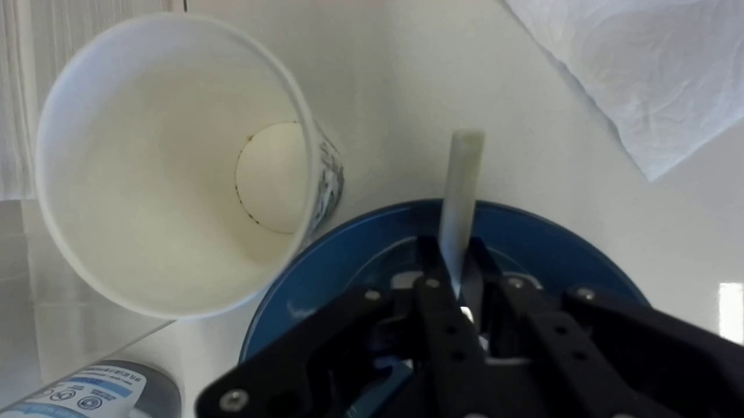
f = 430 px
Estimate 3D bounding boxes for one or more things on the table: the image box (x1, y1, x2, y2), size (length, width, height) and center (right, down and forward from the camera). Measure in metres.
1. white paper cup: [36, 14, 343, 318], [0.090, 0.083, 0.119], [-0.051, -0.014, 0.184] m

